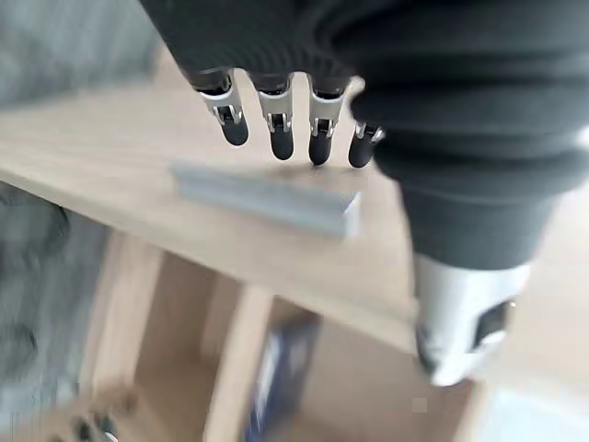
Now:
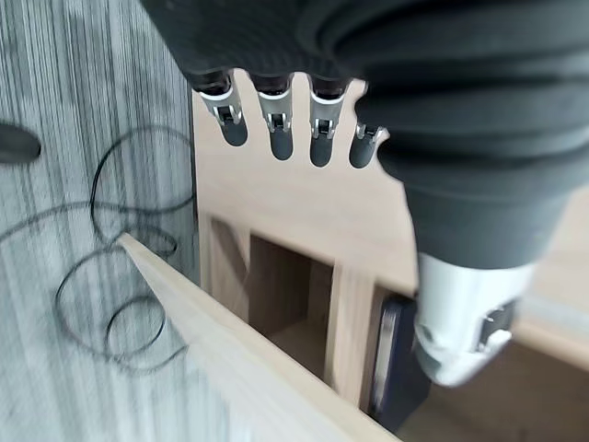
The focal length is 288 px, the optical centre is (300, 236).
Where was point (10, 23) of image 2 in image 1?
out of view
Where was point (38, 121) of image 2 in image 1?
out of view
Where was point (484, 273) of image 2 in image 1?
on the gripper
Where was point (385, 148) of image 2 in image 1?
on the gripper
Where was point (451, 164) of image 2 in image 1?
on the gripper
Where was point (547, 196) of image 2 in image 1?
on the gripper
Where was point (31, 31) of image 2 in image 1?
out of view
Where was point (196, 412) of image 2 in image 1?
out of view
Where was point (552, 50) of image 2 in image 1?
on the gripper
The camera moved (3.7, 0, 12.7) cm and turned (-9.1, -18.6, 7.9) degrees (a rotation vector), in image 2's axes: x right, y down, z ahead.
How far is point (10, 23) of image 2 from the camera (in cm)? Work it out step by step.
In image 1: out of view, so can't triangulate
Depth by eye ≈ 43.6 cm
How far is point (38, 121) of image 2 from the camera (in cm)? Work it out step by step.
In image 1: out of view, so can't triangulate
Depth by eye ≈ 49.3 cm
